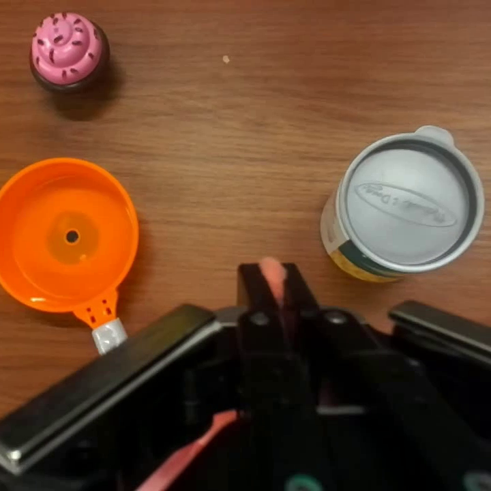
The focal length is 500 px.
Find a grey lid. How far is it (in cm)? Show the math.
Location: (407, 205)
Endpoints: (354, 243), (469, 161)
Apparent size = sqrt((469 - 354)**2 + (243 - 161)**2) = 141 px
Physical size ~ 6.6 cm
Distance = focal length * physical size / apparent size = 500 * 6.6 / 141 = 23.4 cm
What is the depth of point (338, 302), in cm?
29.2
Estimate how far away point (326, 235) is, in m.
0.29
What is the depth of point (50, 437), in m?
0.09
